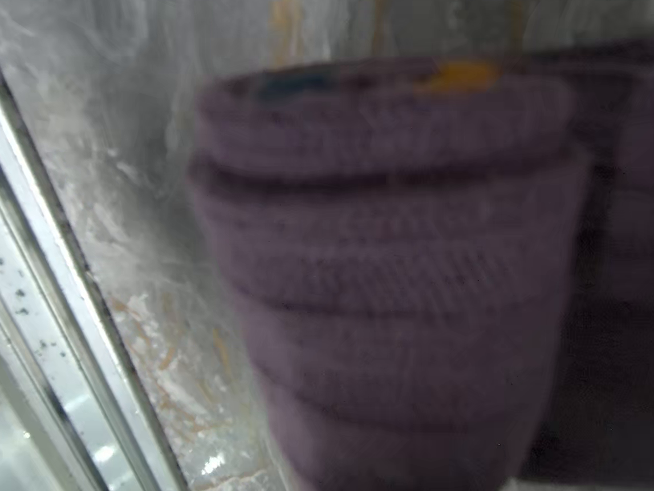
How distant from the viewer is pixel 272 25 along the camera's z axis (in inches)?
2.84

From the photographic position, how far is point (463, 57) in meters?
0.06

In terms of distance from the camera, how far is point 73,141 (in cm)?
10.6

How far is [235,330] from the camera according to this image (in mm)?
112

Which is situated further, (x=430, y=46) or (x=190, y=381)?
(x=190, y=381)

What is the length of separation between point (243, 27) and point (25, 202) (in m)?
0.09

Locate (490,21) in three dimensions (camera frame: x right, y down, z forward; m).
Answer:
(0.026, -0.034, 0.057)

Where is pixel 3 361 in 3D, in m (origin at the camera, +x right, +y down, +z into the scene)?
(-0.114, 0.039, 0.164)

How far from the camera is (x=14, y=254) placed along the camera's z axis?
135 millimetres

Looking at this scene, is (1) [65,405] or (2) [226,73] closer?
(2) [226,73]

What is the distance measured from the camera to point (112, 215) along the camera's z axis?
0.11 metres

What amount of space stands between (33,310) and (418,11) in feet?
0.48

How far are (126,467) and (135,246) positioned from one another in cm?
10.3

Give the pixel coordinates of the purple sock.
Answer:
(388, 260)

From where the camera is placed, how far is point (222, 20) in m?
0.08

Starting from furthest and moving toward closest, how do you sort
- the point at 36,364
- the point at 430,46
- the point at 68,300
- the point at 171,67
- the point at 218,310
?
1. the point at 36,364
2. the point at 68,300
3. the point at 218,310
4. the point at 171,67
5. the point at 430,46

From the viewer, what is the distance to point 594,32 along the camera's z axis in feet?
0.17
